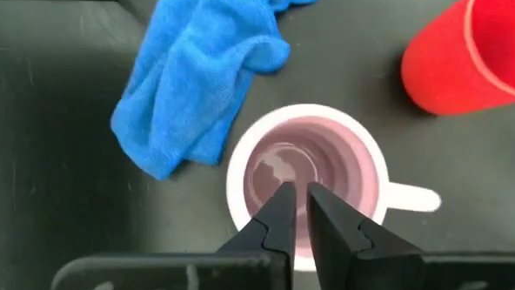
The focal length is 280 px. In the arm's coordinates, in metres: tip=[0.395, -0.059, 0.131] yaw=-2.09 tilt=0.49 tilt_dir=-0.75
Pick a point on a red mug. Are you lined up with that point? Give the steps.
Red mug: pixel (478, 60)
Where the gripper would land: (270, 189)
Error right in the picture ~ 0.122 m
Error up in the picture ~ 0.081 m
Picture right, in the arm's axes = (cos(yaw), sin(yaw)) = (cos(-2.09), sin(-2.09)) = (-0.496, -0.868)
Picture up, in the arm's axes = (-sin(yaw), cos(yaw)) = (0.868, -0.496)
Move = error right * picture right + error up * picture up = 0.122 * (-0.496, -0.868) + 0.081 * (0.868, -0.496) = (0.010, -0.146) m
New position = tip + move = (0.395, -0.059) + (0.010, -0.146) = (0.405, -0.205) m
Length of the move = sqrt(0.010**2 + (-0.146)**2) = 0.146 m
Lined up (within 0.02 m)? 0.146 >= 0.02, so no
